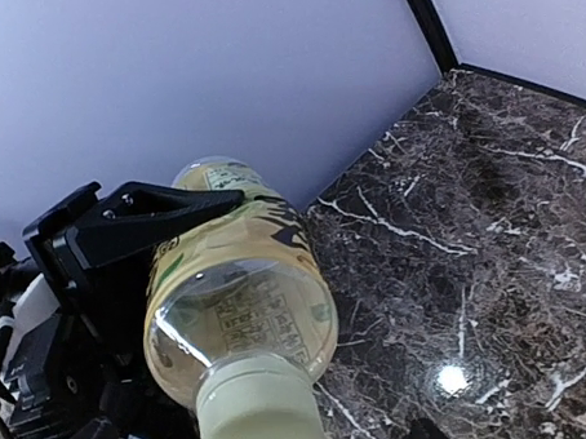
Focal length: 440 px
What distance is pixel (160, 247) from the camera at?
19.0 centimeters

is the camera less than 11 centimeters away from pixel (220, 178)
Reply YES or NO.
NO

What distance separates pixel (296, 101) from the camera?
68.3 centimeters

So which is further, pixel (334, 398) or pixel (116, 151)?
pixel (116, 151)

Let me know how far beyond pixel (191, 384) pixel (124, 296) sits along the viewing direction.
7.4 centimeters

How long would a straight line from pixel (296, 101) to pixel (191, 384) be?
60.3 centimeters

